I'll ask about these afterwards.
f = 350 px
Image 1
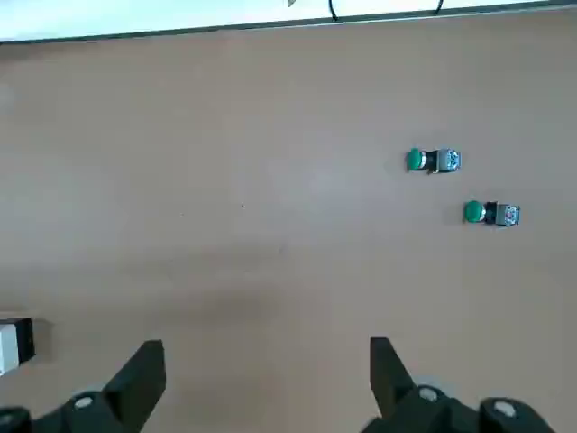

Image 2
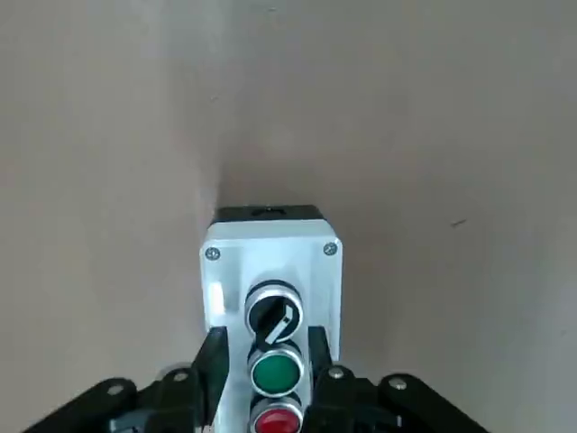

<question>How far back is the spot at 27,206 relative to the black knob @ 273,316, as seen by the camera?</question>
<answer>5.4 cm</answer>
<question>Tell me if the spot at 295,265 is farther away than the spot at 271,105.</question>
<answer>no</answer>
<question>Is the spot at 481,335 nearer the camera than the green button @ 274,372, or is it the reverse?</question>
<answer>the green button @ 274,372</answer>
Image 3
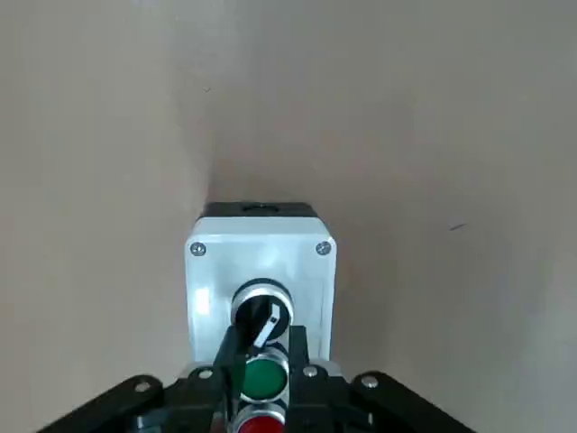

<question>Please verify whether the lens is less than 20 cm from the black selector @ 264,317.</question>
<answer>yes</answer>
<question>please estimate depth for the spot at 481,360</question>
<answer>27.0 cm</answer>
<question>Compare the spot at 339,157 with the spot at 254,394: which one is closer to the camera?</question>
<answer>the spot at 254,394</answer>
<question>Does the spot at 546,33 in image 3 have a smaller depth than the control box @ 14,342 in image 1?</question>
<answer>yes</answer>
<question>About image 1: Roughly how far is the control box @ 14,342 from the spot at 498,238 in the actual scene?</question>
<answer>82.5 cm</answer>
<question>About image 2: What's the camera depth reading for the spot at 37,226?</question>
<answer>22.0 cm</answer>
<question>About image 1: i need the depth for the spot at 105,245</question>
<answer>59.7 cm</answer>
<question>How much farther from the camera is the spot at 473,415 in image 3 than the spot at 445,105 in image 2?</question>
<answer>6.2 cm</answer>
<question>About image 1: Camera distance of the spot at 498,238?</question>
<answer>60.2 cm</answer>
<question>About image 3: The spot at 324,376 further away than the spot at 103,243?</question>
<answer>no</answer>
